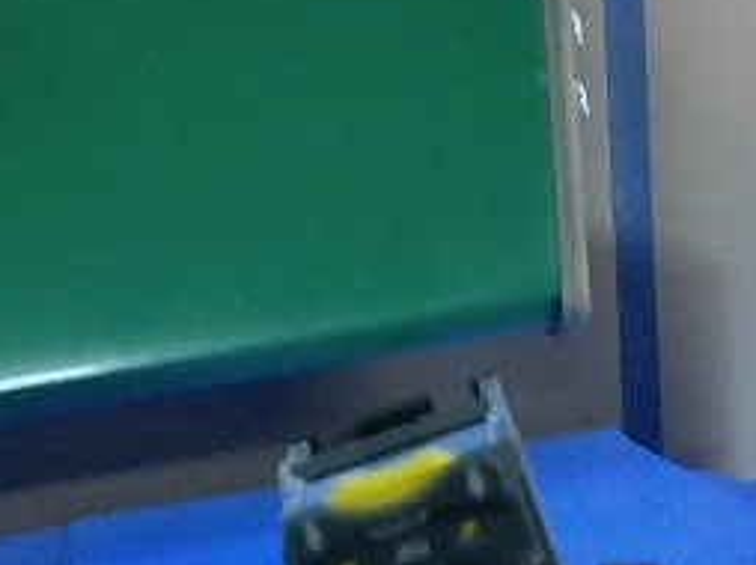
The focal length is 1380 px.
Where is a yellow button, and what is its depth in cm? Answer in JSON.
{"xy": [391, 486], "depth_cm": 16.5}
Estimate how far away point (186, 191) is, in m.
0.242
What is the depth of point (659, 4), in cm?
32.0
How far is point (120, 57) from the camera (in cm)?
23.4
